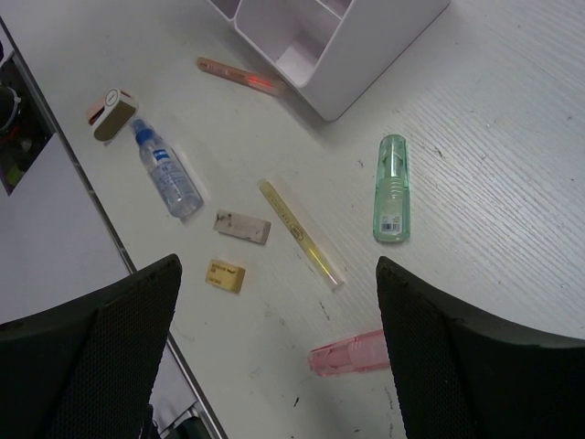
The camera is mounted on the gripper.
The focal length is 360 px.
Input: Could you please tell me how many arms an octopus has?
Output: An octopus has eight arms.
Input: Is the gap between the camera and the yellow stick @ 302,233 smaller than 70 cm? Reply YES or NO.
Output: YES
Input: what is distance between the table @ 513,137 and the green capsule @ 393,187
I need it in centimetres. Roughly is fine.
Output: 9 cm
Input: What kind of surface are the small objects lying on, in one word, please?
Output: Table
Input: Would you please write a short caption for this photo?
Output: A robot gripper hovers over small colorful objects scattered near a white compartmented container.
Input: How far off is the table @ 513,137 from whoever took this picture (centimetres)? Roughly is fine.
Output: 26 cm
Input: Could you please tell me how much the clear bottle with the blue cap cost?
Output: I'm sorry, but I can't tell the price of the bottle from the photo.
